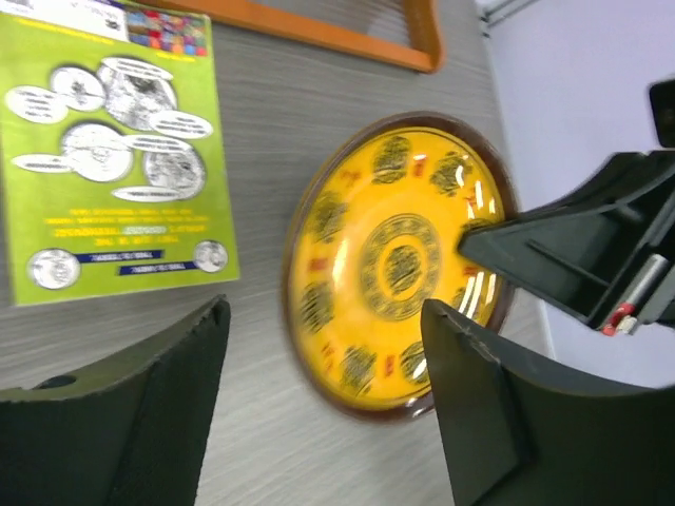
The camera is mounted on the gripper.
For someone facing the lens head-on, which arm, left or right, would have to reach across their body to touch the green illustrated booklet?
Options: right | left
left
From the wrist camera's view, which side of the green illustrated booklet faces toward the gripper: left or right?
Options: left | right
right
